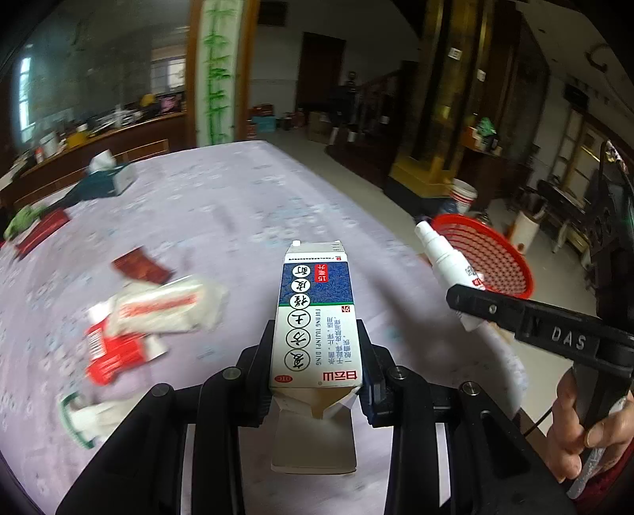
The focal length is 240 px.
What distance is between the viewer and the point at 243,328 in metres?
0.217

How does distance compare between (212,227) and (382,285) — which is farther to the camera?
(212,227)

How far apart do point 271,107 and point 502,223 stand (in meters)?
4.073

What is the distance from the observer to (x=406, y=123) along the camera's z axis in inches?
69.35

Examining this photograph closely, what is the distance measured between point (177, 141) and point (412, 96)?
1831 mm

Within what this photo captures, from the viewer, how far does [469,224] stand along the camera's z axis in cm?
39.3

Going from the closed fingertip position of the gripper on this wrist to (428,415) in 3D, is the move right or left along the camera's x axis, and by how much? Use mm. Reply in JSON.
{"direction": "right", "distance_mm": 33}

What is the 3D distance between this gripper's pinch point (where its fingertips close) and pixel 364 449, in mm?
112

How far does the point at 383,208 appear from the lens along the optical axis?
82.21 inches

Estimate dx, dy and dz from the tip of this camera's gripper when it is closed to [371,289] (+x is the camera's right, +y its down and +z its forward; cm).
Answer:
(6.3, -0.5, 13.9)

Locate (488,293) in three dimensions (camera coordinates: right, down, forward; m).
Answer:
(0.114, 0.020, 0.131)

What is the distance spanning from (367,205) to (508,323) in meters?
2.074

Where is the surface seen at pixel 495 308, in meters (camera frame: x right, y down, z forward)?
(0.113, 0.029, 0.121)

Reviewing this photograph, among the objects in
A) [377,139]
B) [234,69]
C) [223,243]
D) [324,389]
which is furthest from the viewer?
[377,139]

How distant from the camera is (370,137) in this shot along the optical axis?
291.4cm

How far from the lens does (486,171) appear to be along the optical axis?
1.998m

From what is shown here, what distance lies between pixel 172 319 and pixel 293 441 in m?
0.162

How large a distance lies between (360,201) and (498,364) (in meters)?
2.053

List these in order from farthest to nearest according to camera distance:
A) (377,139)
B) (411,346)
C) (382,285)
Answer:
(377,139)
(382,285)
(411,346)

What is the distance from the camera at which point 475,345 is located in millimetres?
214

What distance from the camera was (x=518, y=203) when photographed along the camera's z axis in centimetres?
285.1

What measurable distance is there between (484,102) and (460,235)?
2763mm

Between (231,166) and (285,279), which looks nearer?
(285,279)

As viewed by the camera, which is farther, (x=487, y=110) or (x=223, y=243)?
(x=487, y=110)

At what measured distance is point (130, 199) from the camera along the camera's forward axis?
15.02 inches

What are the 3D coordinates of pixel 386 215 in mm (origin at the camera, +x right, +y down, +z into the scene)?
(609, -412, 2001)

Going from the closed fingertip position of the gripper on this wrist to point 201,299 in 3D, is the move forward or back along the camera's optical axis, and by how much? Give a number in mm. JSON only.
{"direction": "forward", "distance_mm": 67}
